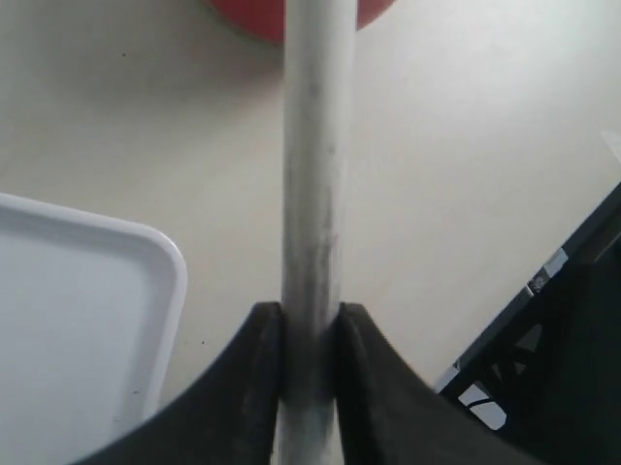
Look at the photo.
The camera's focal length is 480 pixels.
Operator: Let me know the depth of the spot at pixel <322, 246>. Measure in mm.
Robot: 95 mm.
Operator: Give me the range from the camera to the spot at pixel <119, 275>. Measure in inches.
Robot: 10.1 in.
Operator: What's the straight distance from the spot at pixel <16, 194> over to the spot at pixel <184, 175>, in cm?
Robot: 8.4 cm.
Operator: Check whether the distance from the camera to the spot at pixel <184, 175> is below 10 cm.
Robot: Nope.
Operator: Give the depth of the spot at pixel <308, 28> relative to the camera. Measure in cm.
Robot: 8.7 cm.
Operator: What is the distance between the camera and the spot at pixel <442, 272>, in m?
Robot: 0.327 m.
